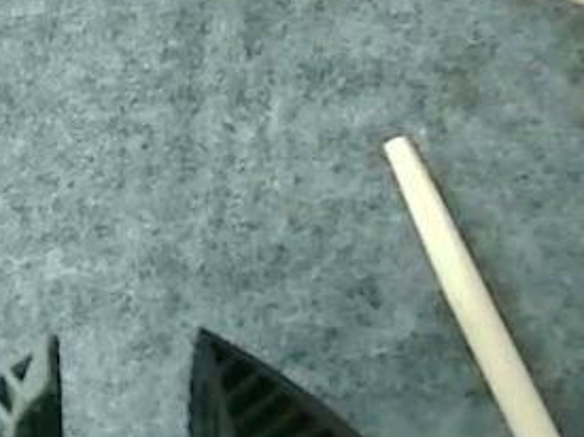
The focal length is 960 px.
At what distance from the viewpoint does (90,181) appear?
0.163 metres

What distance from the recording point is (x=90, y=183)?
0.163 meters

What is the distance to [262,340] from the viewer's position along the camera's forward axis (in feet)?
0.513

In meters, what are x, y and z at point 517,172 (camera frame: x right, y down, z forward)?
(0.035, -0.007, 0.158)

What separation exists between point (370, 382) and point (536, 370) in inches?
0.96

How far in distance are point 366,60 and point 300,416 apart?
0.071 meters

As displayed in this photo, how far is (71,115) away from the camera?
0.542 ft

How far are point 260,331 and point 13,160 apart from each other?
53 mm

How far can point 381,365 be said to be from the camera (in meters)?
0.154

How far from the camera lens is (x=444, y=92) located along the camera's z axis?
16.1 centimetres

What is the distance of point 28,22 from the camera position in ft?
0.554

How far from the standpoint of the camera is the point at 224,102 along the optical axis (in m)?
0.163

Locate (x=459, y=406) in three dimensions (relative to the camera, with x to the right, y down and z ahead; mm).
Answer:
(25, 29, 153)

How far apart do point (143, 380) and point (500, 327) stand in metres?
0.056

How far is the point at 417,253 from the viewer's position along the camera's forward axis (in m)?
0.157

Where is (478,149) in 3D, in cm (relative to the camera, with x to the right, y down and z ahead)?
(2.9, -1.1, 15.9)

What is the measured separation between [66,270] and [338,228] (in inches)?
1.82
